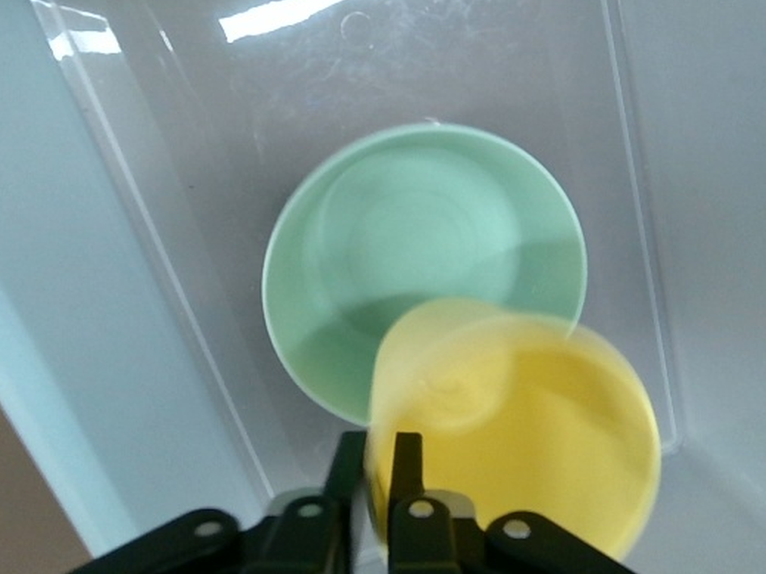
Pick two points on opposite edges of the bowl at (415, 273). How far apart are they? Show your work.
Real span ~ 13.2 cm
Edges: (268, 330), (558, 185)
Apparent span = sqrt((558 - 268)**2 + (330 - 185)**2) = 324 px
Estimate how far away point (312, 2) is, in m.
0.22
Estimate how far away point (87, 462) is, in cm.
17.5
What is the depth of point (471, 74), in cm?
24.1
